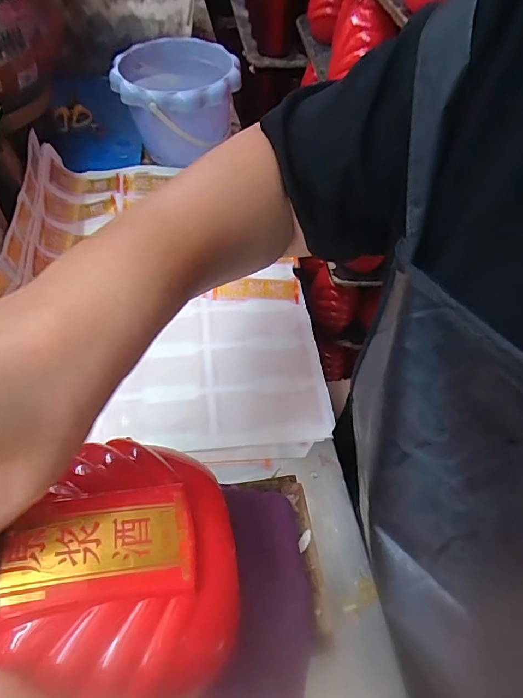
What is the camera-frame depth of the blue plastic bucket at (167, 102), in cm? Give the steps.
Edge pixels: (110, 85), (241, 85)
Real size across the line of sight: about 18.5 cm
Apparent size = 241 - 110 = 131 px
Focal length: about 430 px
Depth = focal length * real size / apparent size = 430 * 18.5 / 131 = 60.7 cm
